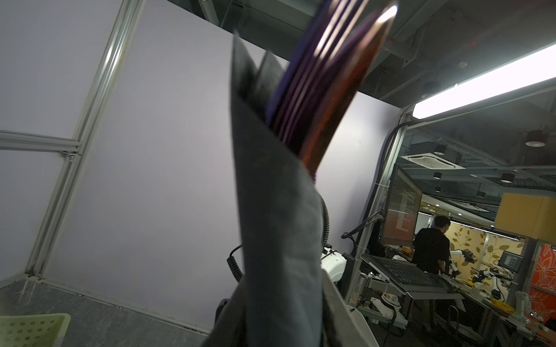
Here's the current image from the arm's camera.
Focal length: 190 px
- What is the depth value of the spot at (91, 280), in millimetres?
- approx. 658 mm
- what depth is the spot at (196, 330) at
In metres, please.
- approx. 0.628 m
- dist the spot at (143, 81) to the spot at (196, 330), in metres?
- approx. 0.798 m
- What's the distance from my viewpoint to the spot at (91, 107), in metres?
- approx. 0.633 m
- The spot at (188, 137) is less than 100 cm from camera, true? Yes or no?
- yes
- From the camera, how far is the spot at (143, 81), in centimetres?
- approx. 67.2 cm
